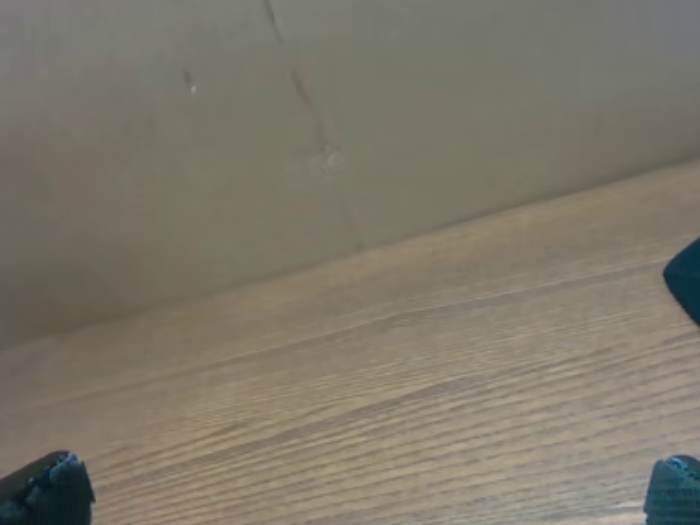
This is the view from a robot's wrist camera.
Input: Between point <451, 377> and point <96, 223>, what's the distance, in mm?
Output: 452 millimeters.
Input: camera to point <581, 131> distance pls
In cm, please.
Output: 56.7 centimeters.
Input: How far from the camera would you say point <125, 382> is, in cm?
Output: 57.4 centimeters.
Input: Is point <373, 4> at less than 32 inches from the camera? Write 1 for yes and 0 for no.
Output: 1
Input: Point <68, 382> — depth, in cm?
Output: 62.1 centimeters.
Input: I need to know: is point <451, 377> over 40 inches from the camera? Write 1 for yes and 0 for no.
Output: 0
